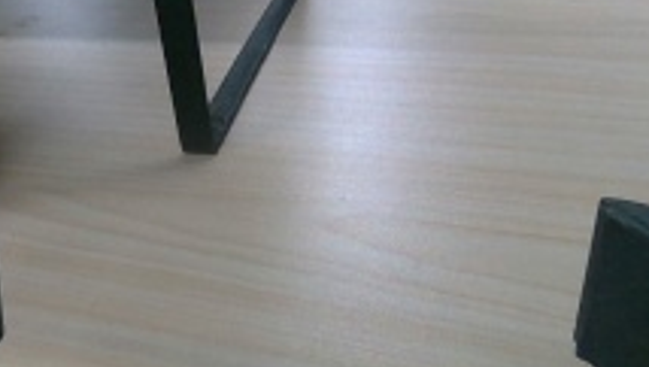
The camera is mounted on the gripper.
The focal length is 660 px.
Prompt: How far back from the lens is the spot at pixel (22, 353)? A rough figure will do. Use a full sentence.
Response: From where the picture was taken, the spot at pixel (22, 353) is about 20 cm away.

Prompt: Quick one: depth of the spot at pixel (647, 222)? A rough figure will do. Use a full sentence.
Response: The distance between the lens and the spot at pixel (647, 222) is 9 cm.

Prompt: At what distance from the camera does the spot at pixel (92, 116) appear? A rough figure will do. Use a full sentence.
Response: In this image, the depth of the spot at pixel (92, 116) is roughly 32 cm.

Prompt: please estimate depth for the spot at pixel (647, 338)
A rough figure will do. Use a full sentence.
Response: In camera coordinates, the spot at pixel (647, 338) has a depth of 9 cm.

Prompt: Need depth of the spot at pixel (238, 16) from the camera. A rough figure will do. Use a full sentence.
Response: The camera is separated from the spot at pixel (238, 16) by 41 cm.

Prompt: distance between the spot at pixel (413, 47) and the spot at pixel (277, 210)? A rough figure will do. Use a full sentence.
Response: Taking depth into account, the spot at pixel (413, 47) and the spot at pixel (277, 210) are 16 cm apart.

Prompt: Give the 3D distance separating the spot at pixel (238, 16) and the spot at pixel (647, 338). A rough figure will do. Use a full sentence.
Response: The spot at pixel (238, 16) and the spot at pixel (647, 338) sit about 36 cm from each other.

